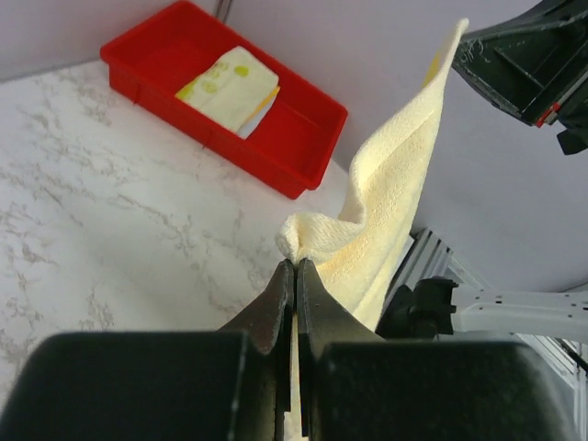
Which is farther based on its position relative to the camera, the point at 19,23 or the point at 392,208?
the point at 19,23

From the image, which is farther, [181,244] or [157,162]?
[157,162]

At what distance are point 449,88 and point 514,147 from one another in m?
0.17

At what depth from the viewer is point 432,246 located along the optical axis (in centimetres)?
86.0

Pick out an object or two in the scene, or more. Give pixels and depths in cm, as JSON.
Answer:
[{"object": "folded towel", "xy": [230, 84], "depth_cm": 74.9}]

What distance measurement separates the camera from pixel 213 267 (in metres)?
0.57

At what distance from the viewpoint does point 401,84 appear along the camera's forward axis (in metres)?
0.75

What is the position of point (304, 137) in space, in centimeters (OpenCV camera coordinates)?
(1.2, -19.4, 82.8)

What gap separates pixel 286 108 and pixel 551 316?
65.4cm

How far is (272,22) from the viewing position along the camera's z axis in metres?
0.82

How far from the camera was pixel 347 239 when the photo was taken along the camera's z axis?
0.16 meters

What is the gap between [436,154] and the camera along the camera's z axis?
790 mm

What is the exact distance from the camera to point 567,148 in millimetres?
351

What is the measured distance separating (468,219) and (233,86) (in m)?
0.60

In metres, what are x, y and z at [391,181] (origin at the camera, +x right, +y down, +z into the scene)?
(0.048, -0.021, 0.187)

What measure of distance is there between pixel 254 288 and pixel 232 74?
0.46 m

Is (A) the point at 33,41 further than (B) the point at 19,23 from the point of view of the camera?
Yes

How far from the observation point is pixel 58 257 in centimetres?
47.8
